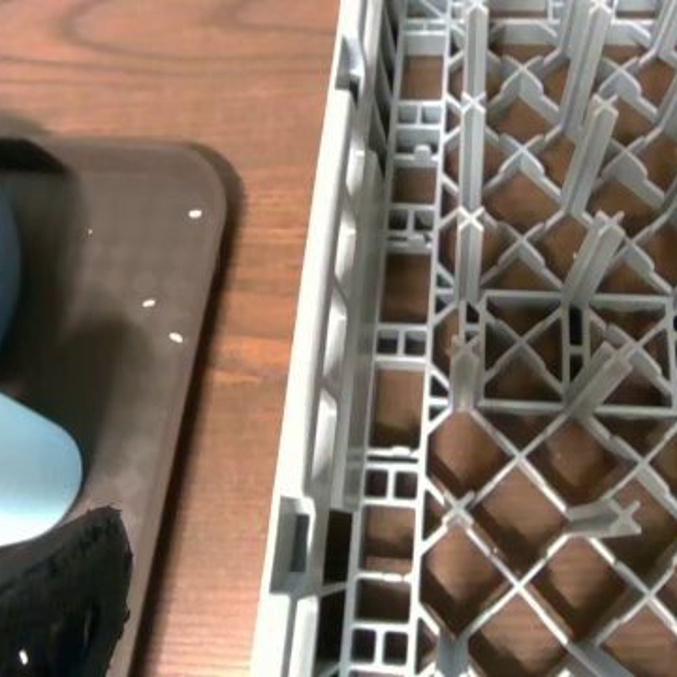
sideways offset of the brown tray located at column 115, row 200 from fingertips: left: 17 centimetres
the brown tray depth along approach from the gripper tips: 27 centimetres
